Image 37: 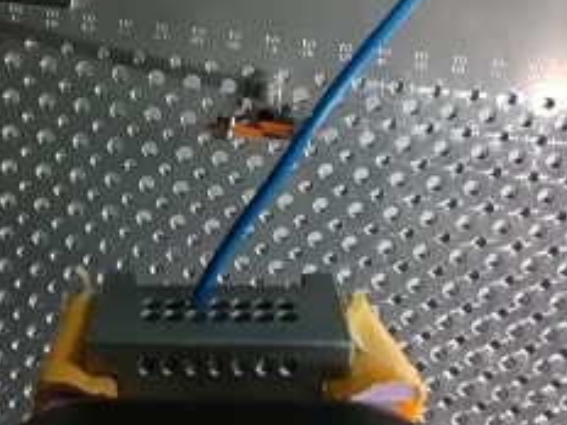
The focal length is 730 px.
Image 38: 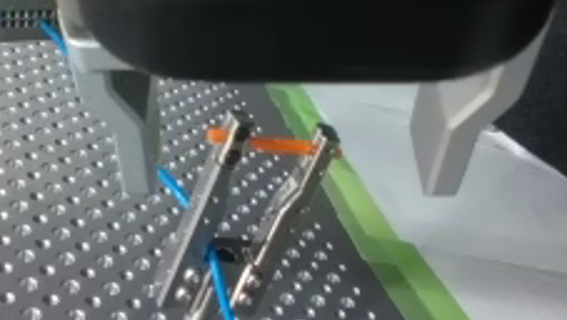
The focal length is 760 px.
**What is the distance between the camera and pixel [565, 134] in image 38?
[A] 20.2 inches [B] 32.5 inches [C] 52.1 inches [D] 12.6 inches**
B

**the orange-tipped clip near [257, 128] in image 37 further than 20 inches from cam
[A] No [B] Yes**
A

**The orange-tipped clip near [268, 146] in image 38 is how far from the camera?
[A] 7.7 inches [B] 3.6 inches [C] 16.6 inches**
A

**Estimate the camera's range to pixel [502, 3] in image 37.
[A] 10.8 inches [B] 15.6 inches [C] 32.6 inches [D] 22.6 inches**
B

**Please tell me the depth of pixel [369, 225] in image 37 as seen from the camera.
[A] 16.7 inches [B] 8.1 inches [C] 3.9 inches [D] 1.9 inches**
A

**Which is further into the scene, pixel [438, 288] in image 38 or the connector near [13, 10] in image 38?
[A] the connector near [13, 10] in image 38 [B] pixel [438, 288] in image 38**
B

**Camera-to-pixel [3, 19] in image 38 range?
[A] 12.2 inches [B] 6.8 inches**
A

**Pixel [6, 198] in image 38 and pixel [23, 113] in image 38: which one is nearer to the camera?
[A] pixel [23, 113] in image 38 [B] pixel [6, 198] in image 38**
B

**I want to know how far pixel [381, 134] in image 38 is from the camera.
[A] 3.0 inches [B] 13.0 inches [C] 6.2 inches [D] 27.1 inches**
D

